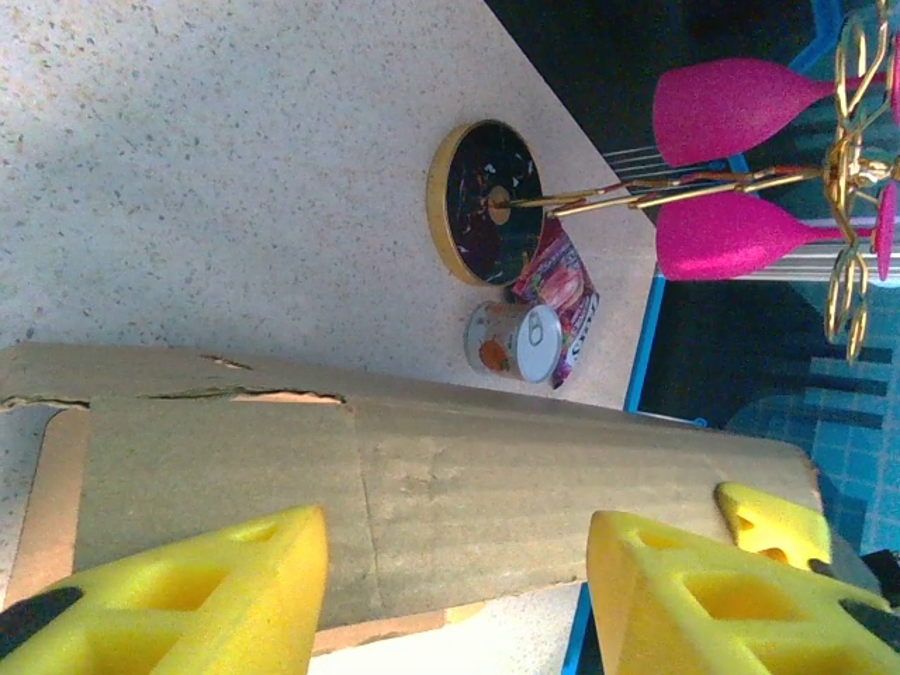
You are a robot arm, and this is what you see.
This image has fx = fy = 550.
the disc left or right of hand	right
forward gap from the fingertips along the approach axis to the disc	44.7 centimetres
the cardboard located at (x=460, y=495) along-axis offset from fingertips	2.5 centimetres
